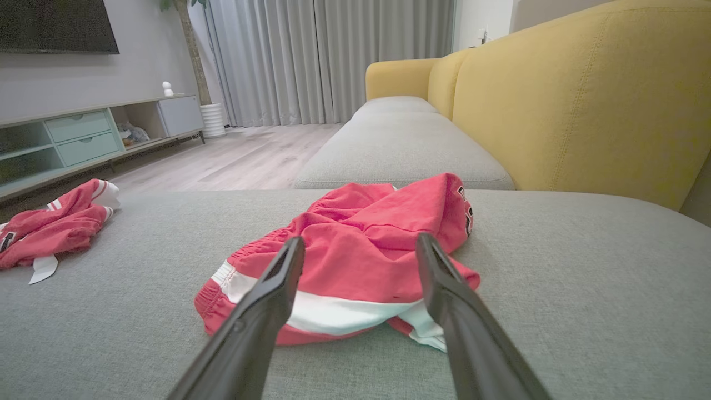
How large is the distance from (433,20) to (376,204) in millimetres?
3720

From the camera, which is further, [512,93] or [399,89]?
[399,89]

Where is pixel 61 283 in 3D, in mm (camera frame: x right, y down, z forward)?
(-331, 68, 294)

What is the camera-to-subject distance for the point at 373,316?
0.624 feet

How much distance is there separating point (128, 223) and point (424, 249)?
1.621ft

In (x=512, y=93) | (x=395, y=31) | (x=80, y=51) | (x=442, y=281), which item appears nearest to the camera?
(x=442, y=281)

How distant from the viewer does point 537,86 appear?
0.601m

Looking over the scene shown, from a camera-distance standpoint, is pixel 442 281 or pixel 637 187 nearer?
pixel 442 281

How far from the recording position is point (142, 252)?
335 millimetres

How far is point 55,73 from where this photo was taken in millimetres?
1829

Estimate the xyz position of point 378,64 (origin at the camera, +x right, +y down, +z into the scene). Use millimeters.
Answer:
(224, -1565, 2690)

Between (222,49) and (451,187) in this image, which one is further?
(222,49)

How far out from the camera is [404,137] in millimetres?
889

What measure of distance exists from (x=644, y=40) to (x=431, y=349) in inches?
24.76

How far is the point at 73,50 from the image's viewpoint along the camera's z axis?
1.855 metres

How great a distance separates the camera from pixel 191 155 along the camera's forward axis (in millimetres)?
2501

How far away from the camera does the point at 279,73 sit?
3512 millimetres

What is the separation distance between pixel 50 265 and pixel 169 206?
17.7 centimetres

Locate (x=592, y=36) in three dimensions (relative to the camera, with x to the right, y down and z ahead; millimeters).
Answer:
(425, -334, 467)

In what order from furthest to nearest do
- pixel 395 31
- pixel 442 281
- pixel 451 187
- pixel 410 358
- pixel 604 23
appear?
pixel 395 31, pixel 604 23, pixel 451 187, pixel 410 358, pixel 442 281

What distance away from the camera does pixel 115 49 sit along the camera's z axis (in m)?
2.163

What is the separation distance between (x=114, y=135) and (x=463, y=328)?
269.2cm

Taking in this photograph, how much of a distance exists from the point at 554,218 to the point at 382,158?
0.447 m
